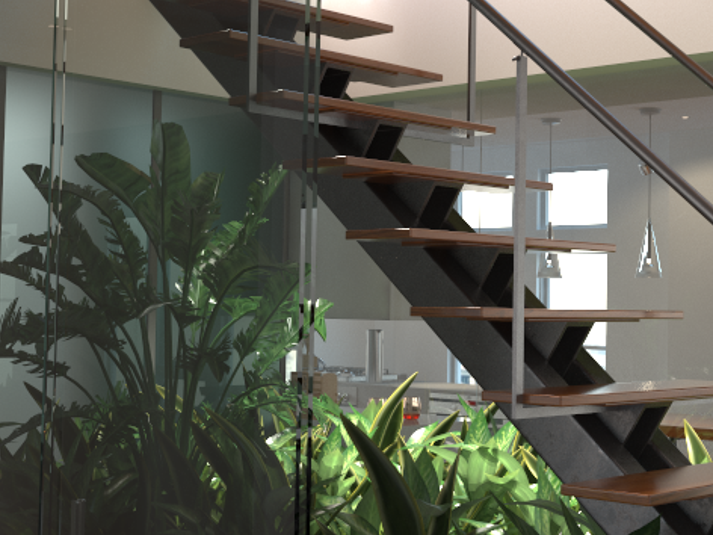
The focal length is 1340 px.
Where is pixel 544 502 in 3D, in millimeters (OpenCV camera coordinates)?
(458, 571, 3251)

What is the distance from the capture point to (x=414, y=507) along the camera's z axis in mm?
3209

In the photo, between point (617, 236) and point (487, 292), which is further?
point (617, 236)

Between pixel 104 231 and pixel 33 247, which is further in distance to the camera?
pixel 33 247

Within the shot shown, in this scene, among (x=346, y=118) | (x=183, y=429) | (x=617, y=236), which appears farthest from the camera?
(x=617, y=236)

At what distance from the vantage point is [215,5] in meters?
2.92

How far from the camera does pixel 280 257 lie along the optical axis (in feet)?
9.01

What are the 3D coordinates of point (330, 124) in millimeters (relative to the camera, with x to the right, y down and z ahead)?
(-66, -357, 3353)

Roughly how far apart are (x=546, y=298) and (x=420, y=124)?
6.60 feet

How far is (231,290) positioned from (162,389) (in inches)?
12.6

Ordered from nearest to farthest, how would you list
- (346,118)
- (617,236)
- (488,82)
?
(346,118) < (617,236) < (488,82)

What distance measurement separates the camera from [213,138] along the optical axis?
2.91 m

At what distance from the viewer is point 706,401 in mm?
3094

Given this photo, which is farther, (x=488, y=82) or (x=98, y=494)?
(x=488, y=82)

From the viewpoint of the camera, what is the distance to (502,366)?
9.73 ft

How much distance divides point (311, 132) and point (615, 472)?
94 cm

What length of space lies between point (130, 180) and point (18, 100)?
544 millimetres

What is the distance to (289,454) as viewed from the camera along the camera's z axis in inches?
106

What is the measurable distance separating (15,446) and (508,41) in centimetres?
275

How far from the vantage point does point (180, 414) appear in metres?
2.96

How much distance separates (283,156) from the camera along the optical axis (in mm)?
2749

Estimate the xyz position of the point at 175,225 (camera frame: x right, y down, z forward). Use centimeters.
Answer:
(-40, -9, 299)

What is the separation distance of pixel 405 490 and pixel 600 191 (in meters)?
2.27
